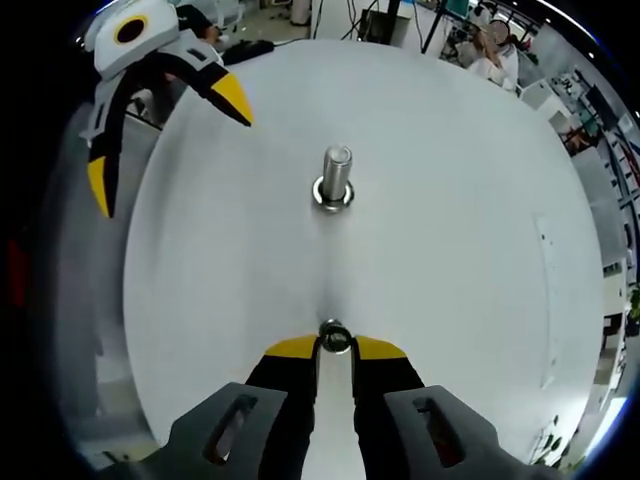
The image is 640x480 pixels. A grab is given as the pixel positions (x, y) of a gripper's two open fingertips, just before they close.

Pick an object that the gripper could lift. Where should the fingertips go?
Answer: [[304, 177], [365, 182]]

